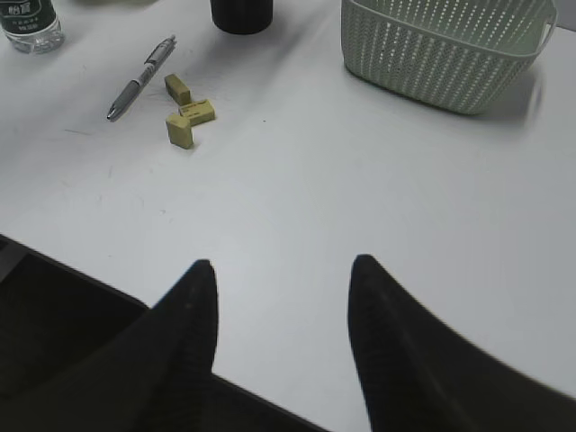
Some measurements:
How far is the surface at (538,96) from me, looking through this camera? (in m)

0.505 m.

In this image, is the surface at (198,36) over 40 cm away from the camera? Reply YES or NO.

YES.

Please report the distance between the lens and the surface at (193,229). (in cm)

38.6 cm.

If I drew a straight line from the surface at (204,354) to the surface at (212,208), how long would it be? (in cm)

30.0 cm.

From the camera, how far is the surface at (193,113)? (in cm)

45.0 cm.

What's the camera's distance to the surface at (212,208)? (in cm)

39.9 cm.

